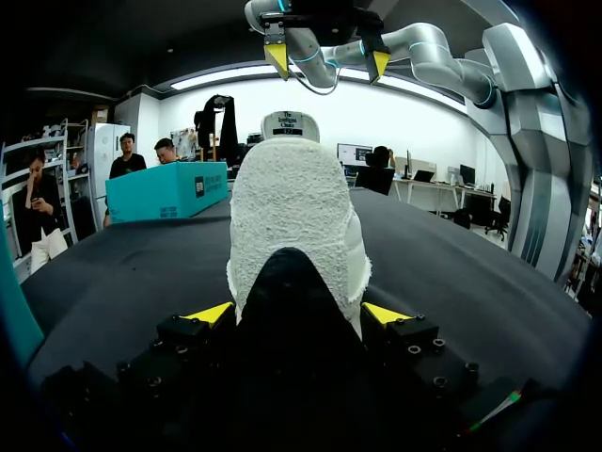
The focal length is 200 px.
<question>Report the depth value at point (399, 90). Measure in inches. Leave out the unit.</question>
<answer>104.1</answer>
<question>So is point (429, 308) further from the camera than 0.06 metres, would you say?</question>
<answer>Yes</answer>
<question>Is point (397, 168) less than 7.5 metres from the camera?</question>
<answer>Yes</answer>
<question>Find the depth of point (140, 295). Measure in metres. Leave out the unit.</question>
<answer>0.148</answer>
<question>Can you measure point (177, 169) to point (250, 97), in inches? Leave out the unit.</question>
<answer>124.8</answer>
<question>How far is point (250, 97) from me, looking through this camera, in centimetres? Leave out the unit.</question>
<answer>270.1</answer>
